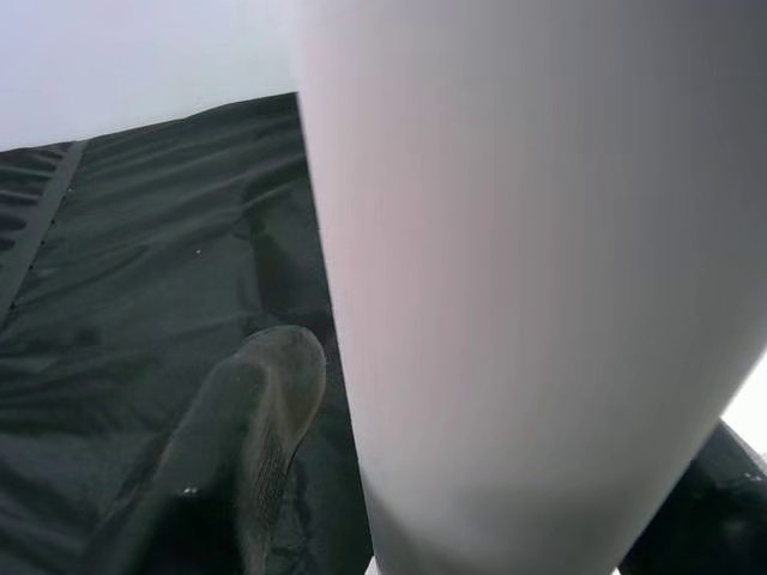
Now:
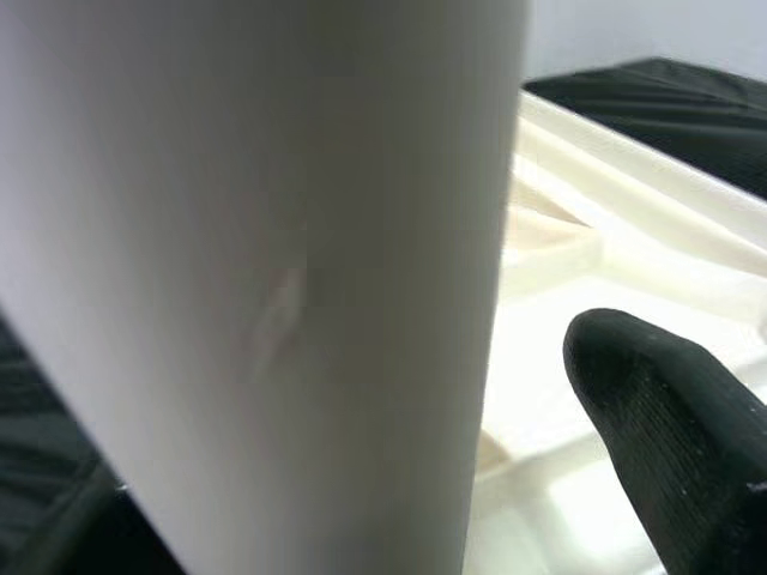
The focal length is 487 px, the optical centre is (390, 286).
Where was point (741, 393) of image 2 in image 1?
on the gripper
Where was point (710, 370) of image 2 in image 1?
on the gripper
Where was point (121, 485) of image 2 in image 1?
on the gripper
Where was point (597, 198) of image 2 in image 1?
out of view
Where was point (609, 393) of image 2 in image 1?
on the gripper
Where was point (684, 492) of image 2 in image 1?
on the gripper
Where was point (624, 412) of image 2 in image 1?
on the gripper
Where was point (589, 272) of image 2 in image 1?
out of view
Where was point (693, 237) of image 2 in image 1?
out of view
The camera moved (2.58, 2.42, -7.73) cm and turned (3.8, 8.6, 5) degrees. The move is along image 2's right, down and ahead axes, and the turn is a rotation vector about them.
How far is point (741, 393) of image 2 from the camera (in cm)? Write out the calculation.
In image 1: it moves with the camera, so can't triangulate
Depth by eye: about 6.2 cm
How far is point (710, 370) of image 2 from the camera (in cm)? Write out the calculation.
In image 1: it moves with the camera, so can't triangulate
Depth by eye: about 6.7 cm
